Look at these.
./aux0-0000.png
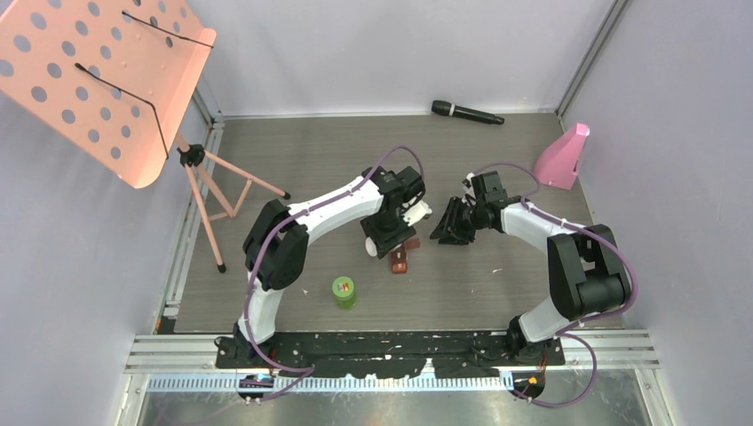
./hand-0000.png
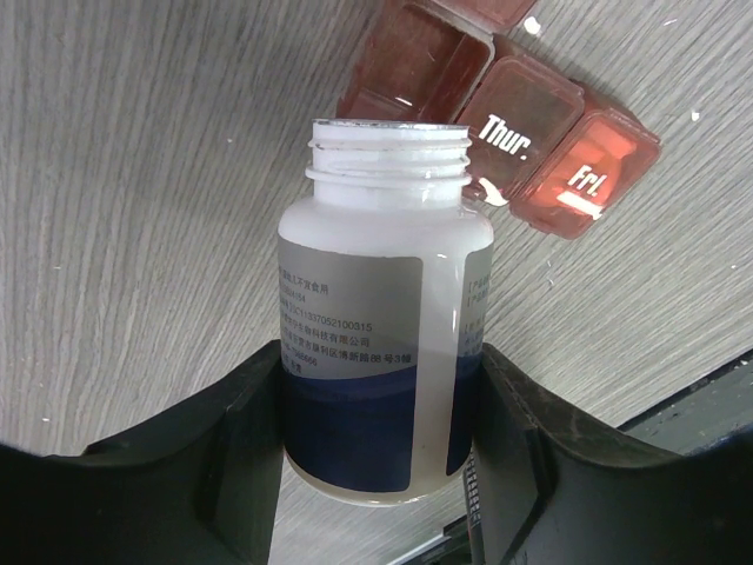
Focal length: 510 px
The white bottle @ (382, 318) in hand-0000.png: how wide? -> Approximately 0.045 meters.
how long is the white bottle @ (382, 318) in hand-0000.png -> Approximately 0.083 meters.
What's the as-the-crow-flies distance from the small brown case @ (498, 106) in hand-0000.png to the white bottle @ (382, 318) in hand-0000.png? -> Approximately 0.067 meters.
